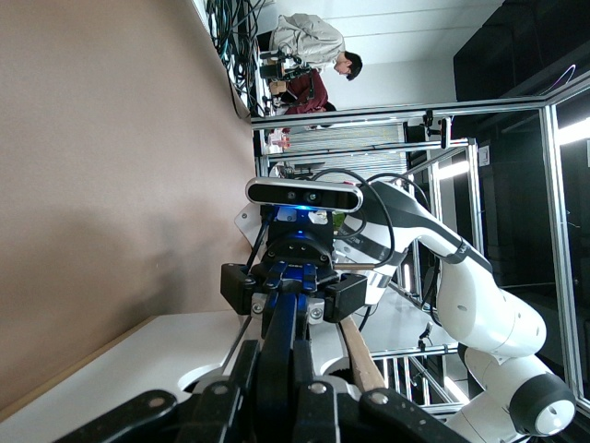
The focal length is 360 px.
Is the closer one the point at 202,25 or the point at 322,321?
the point at 322,321

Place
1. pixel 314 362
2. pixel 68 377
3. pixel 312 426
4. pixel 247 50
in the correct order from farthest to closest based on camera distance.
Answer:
pixel 247 50, pixel 68 377, pixel 314 362, pixel 312 426

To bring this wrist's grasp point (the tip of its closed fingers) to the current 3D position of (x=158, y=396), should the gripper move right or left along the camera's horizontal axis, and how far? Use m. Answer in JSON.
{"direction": "left", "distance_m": 0.033}

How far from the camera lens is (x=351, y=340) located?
25.1cm

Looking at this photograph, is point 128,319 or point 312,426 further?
point 128,319

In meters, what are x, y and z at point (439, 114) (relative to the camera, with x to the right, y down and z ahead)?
(0.554, -0.434, 1.394)

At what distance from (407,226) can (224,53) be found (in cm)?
73.6

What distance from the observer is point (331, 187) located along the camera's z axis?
12.14 inches

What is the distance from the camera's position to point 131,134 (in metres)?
0.385

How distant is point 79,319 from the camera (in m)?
0.272

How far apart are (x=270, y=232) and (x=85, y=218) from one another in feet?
0.508

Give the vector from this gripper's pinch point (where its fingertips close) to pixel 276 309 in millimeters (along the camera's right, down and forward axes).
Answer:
(-1, -18, 25)

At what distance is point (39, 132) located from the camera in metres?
0.246

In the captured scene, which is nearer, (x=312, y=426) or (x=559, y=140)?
(x=312, y=426)

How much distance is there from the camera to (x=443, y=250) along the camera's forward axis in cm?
53.0

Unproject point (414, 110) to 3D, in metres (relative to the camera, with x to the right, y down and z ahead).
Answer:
(0.453, -0.449, 1.387)

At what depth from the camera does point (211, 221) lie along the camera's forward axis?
699 millimetres

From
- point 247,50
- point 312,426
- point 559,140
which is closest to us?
point 312,426

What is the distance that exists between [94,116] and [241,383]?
0.964ft

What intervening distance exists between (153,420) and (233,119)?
102.7 centimetres

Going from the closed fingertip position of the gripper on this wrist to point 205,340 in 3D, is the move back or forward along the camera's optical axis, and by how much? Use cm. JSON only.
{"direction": "forward", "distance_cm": 13.0}

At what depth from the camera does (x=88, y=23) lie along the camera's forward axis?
318 mm

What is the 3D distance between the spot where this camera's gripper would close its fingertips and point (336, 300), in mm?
109

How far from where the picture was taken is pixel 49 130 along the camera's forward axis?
0.256m

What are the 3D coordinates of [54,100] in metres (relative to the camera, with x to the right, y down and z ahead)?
(-0.182, -0.094, 0.264)

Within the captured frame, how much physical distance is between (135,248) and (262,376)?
0.293m

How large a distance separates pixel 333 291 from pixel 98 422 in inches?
7.41
